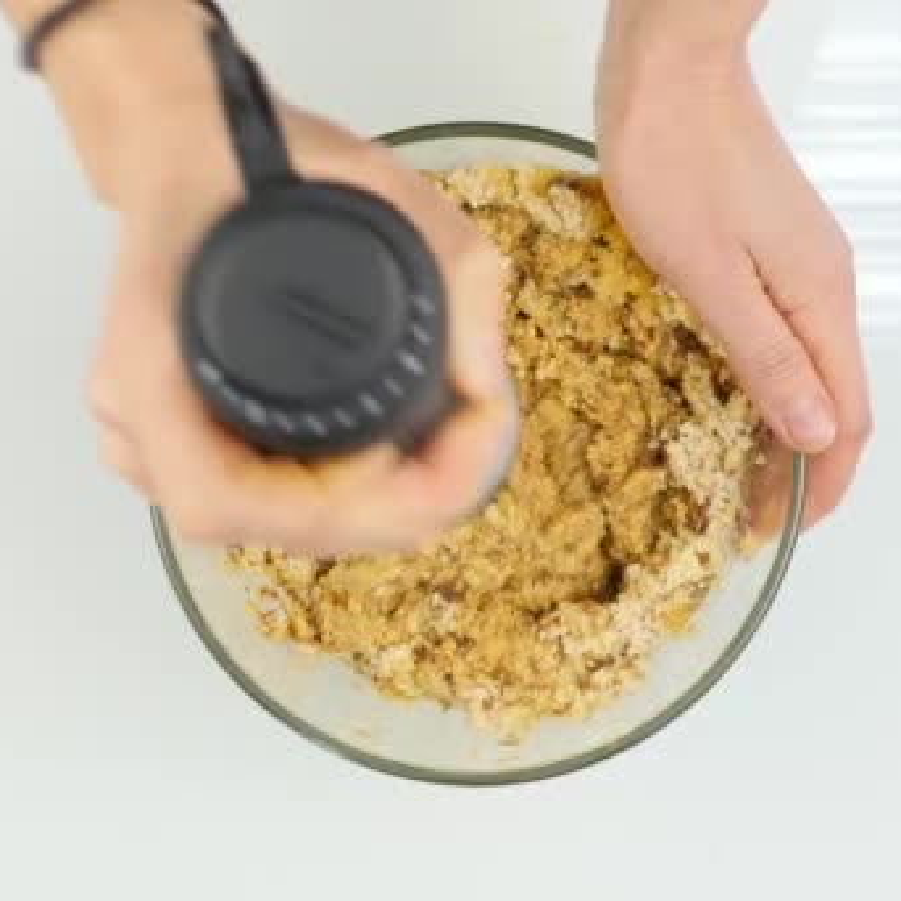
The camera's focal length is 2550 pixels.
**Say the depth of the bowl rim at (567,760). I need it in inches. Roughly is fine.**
The bowl rim at (567,760) appears at a camera distance of 34 in.

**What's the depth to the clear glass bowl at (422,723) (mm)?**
The clear glass bowl at (422,723) sits 904 mm from the camera.

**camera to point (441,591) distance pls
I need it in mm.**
Point (441,591) appears at a camera distance of 880 mm.

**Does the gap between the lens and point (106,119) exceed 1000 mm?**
Nope

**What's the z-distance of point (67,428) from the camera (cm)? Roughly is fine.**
Seen from the camera, point (67,428) lies at a depth of 97 cm.

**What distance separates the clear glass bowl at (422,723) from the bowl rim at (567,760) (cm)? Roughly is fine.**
The segment joining the clear glass bowl at (422,723) and the bowl rim at (567,760) has a length of 6 cm.

